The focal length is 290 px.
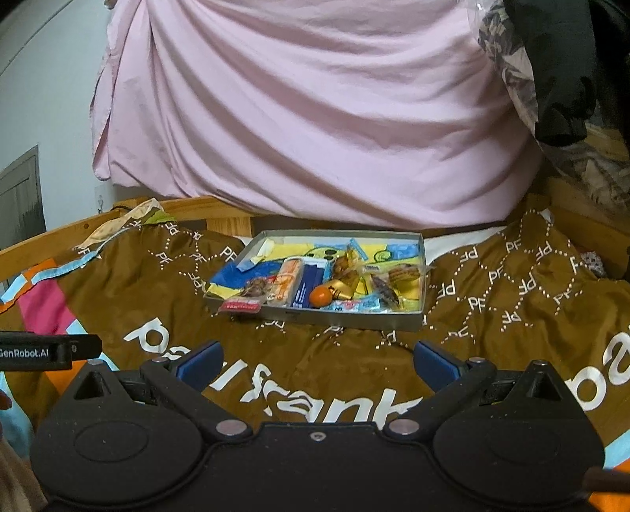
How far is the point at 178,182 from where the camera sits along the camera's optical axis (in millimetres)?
679

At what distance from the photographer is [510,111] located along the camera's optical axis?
0.505m

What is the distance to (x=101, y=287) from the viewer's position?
38.1 cm

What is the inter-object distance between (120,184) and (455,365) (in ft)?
2.764

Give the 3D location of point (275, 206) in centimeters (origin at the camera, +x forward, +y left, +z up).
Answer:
(62.3, 9.4, 14.3)

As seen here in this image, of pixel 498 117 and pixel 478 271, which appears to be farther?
pixel 498 117

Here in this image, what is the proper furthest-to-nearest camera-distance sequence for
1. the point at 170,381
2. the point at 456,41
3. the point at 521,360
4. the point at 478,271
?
the point at 456,41, the point at 478,271, the point at 521,360, the point at 170,381

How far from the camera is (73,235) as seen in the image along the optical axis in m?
0.506

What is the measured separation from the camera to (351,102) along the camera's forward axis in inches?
21.65

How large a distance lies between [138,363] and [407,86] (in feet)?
2.366

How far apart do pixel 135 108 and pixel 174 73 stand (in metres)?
0.141

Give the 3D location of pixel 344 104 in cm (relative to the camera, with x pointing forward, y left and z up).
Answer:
(54.8, -5.3, 35.4)

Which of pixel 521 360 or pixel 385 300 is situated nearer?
pixel 521 360

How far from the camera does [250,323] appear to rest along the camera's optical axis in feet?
1.466

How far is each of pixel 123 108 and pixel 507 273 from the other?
943 millimetres

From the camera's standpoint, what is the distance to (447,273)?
449 mm

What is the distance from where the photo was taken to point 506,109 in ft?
1.638

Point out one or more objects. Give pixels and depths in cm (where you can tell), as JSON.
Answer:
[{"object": "pink sheet", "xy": [315, 118], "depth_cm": 58.1}, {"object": "orange-and-white bar", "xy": [288, 282], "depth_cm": 47.3}, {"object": "shallow grey tin tray", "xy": [315, 316], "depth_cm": 41.3}, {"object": "red packet", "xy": [241, 305], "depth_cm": 42.0}, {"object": "dark blue packet", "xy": [309, 284]}]
